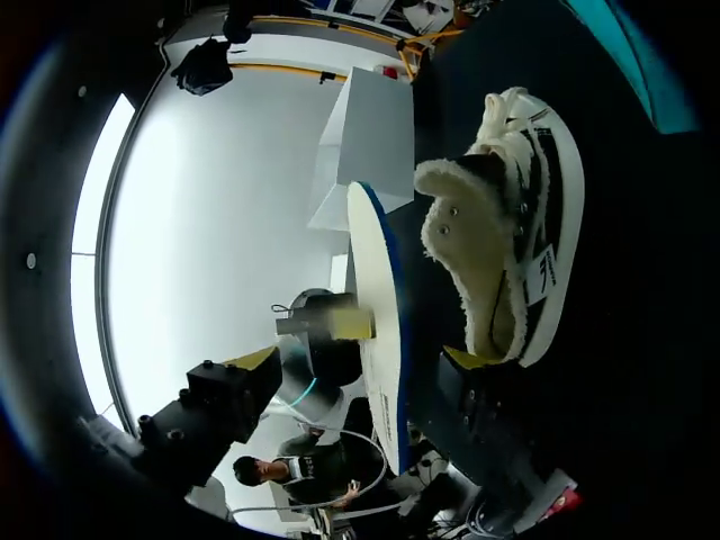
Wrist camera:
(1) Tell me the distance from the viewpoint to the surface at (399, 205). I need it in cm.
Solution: 42.7 cm
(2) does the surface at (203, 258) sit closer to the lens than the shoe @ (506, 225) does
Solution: nope
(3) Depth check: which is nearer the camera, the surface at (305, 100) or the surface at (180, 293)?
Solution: the surface at (180, 293)
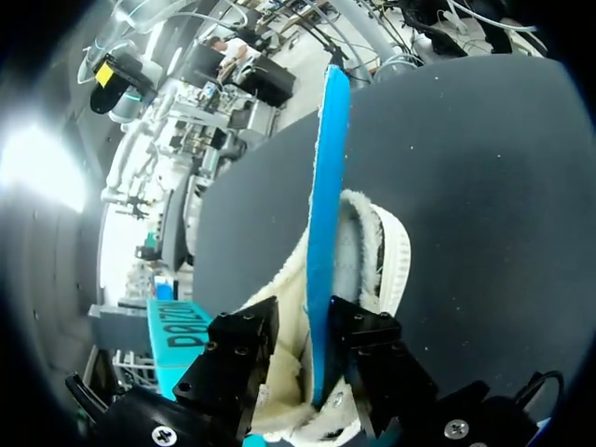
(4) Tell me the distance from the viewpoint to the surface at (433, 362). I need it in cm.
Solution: 10.0 cm
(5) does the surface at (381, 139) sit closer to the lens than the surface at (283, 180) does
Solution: yep
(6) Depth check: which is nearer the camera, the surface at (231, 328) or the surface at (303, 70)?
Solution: the surface at (231, 328)
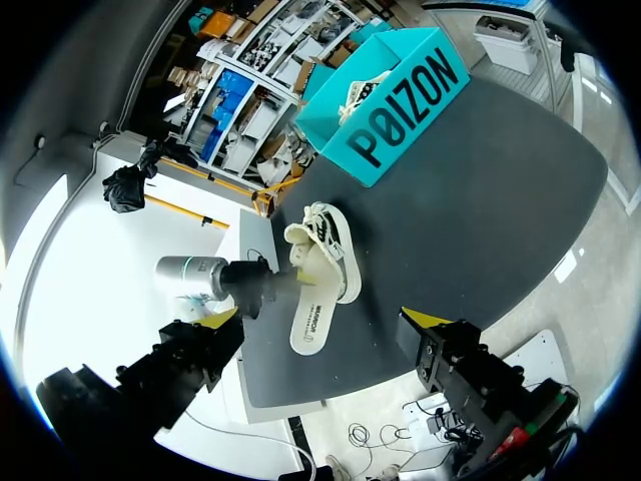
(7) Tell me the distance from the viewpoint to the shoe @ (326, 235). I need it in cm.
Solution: 43.4 cm
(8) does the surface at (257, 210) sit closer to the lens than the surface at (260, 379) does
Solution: nope
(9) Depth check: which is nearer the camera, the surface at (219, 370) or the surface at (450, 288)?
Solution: the surface at (219, 370)
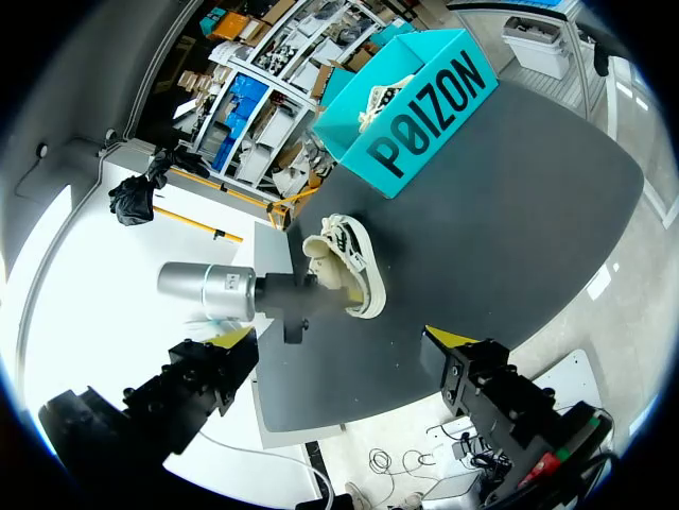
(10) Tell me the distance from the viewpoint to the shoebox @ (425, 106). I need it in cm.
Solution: 32.5 cm
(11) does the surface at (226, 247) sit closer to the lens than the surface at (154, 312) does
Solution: nope
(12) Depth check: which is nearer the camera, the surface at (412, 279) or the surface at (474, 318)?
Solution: the surface at (474, 318)
